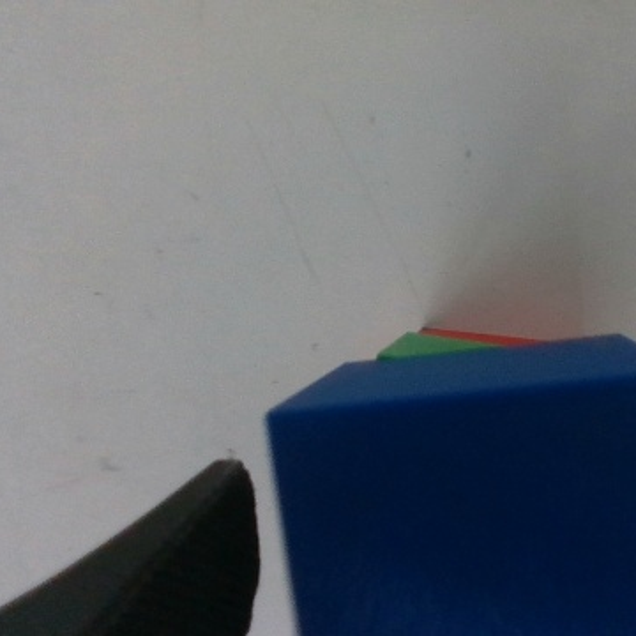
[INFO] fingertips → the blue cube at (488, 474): 1 cm
